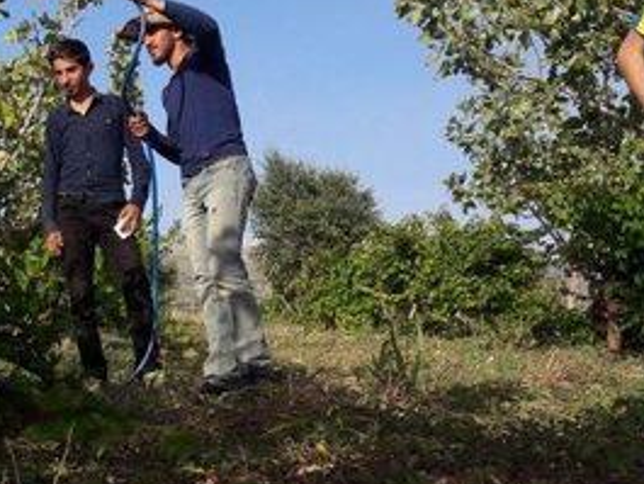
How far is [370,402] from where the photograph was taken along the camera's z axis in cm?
480

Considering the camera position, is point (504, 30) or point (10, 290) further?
point (504, 30)

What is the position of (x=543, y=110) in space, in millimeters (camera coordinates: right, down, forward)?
(2450, -1482, 13626)

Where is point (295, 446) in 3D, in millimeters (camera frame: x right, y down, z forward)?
(-95, 692, 3995)

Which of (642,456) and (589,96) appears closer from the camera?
(642,456)

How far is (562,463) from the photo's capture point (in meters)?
3.76

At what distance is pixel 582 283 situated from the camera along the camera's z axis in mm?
13650

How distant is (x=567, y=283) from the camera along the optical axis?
14.0 m

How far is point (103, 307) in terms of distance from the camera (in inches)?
288

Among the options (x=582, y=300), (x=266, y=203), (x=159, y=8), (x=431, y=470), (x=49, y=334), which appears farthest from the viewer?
(x=266, y=203)

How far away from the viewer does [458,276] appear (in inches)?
603

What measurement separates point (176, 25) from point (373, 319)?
37.0 ft

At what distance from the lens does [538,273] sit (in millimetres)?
15094

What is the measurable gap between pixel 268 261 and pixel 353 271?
60.9 feet

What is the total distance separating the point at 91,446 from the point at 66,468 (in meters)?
0.23

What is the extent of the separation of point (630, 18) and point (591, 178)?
5.50 feet

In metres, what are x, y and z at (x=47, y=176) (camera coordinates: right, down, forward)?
(-1.56, -0.37, 6.50)

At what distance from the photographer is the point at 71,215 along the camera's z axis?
6.42 meters

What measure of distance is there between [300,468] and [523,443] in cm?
73

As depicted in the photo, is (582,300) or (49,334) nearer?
(49,334)

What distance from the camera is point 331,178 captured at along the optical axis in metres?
37.5

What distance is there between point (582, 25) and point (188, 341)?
6272mm

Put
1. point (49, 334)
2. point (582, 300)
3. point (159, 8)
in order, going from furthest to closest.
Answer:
point (582, 300) > point (159, 8) > point (49, 334)
